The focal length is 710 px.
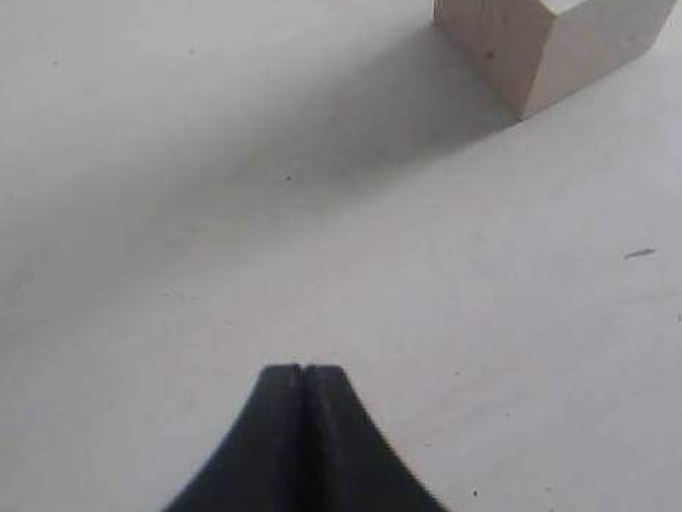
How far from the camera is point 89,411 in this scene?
32.3 centimetres

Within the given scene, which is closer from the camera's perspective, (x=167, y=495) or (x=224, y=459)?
(x=224, y=459)

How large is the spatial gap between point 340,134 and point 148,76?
0.374 ft

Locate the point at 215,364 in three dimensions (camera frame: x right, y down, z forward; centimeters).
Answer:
(-5.8, 5.0, 32.7)

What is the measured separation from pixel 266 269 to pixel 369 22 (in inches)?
5.97

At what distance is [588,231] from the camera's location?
33.8 centimetres

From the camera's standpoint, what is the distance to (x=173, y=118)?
377 mm

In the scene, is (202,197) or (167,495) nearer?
(167,495)

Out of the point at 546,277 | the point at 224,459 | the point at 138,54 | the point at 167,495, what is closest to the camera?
the point at 224,459

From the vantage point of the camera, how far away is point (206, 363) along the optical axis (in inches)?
12.88

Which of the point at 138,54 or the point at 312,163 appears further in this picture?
the point at 138,54

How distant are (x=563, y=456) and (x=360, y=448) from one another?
0.239 metres

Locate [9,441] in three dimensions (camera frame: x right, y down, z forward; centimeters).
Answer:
(-14.9, 8.3, 32.0)

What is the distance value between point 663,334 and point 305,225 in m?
0.166

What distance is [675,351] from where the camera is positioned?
316 millimetres

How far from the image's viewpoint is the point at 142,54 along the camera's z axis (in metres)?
0.393

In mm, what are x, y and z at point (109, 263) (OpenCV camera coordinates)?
(-114, 4, 348)

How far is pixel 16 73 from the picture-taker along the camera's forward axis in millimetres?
394

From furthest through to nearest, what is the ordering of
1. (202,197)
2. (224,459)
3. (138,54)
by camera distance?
(138,54) > (202,197) > (224,459)

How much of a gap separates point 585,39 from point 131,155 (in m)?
0.227

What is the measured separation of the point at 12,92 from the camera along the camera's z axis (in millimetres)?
390

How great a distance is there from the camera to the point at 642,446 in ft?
0.997

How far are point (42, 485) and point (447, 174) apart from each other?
0.234 meters
